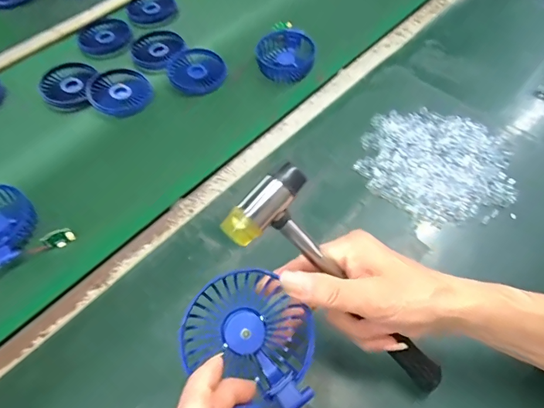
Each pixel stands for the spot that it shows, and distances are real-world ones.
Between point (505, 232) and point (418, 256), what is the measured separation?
10.4cm

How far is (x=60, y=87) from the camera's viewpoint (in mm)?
561

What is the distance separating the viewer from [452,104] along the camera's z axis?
0.531 meters

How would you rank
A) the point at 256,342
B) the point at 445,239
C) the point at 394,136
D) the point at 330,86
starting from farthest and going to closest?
the point at 330,86 → the point at 394,136 → the point at 445,239 → the point at 256,342

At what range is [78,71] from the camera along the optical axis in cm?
57.5

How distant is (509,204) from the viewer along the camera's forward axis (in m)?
0.443

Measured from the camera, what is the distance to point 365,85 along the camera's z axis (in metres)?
0.542

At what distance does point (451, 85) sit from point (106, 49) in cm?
53.8

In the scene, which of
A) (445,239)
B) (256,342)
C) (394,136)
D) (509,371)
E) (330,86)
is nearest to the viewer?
(256,342)

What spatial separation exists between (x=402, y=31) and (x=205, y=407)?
627 millimetres

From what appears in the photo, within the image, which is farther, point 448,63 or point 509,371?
point 448,63

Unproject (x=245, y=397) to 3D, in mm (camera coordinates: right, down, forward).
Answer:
(-17, 124, 245)

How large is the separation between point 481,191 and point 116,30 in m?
0.601

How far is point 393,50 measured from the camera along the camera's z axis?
23.56 inches

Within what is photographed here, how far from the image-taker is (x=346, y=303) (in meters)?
0.244

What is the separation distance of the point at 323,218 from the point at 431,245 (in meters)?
0.122

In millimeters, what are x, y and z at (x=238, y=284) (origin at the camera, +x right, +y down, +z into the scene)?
(-25, 60, 285)

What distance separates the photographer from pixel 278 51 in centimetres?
59.9

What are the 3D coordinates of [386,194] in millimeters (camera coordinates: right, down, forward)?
(136, -11, 454)

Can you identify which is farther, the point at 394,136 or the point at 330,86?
the point at 330,86

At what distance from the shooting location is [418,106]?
0.529 m

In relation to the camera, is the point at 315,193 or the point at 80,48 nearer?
the point at 315,193

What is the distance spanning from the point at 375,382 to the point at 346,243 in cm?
17.9
